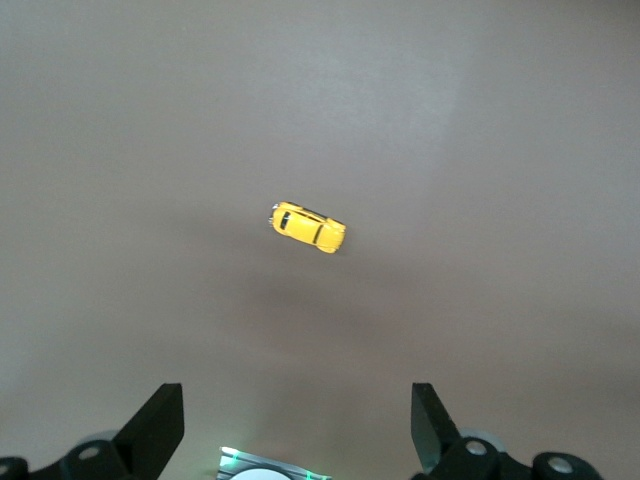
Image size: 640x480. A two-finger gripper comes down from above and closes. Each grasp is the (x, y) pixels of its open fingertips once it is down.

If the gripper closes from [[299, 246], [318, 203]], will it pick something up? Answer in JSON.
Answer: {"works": true}

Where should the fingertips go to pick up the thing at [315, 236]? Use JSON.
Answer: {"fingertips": [[300, 243], [315, 205]]}

